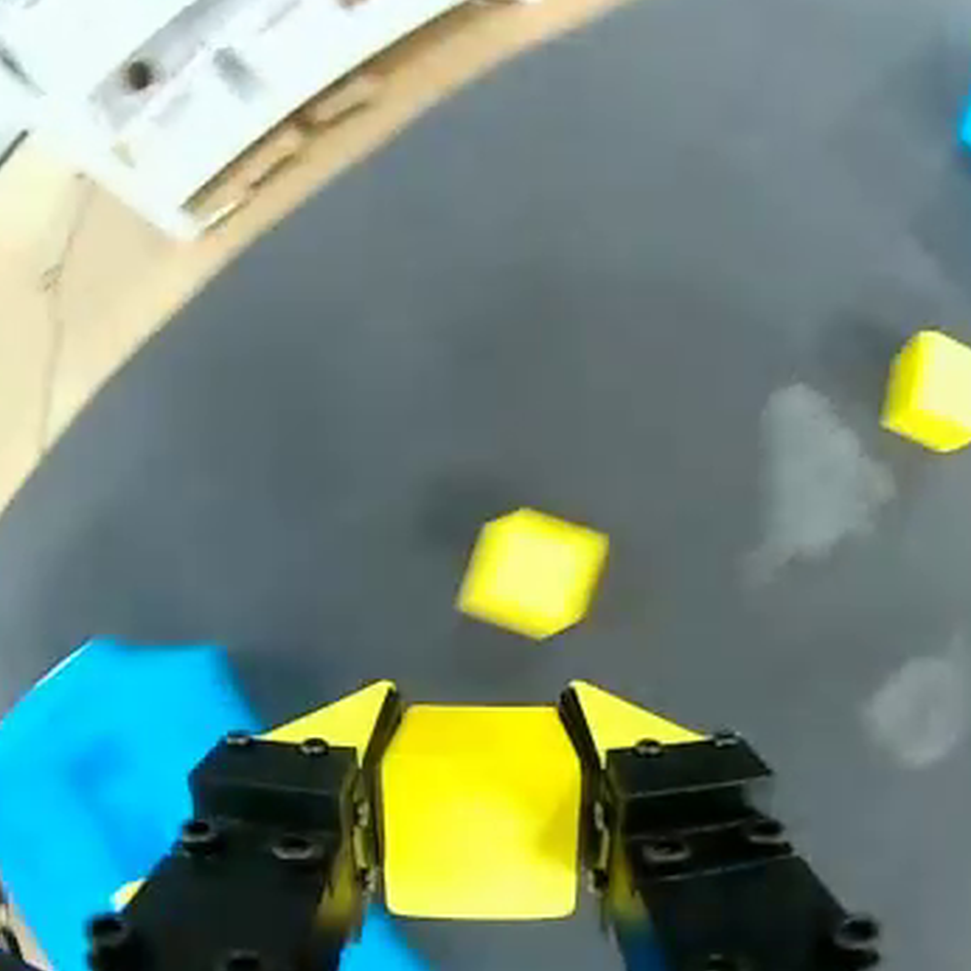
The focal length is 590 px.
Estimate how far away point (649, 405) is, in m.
0.212
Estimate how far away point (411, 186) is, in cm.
25.8
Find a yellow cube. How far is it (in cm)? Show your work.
Position in the image: (537, 565)
Edge pixels: (473, 553), (590, 592)
Size in pixels = √((590 − 473)² + (592 − 553)²) = 123 px
True size ≈ 3.9 cm
Depth = focal length × true size ÷ size in pixels = 590 × 3.9 ÷ 123 = 18.7 cm
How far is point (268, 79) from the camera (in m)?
1.066
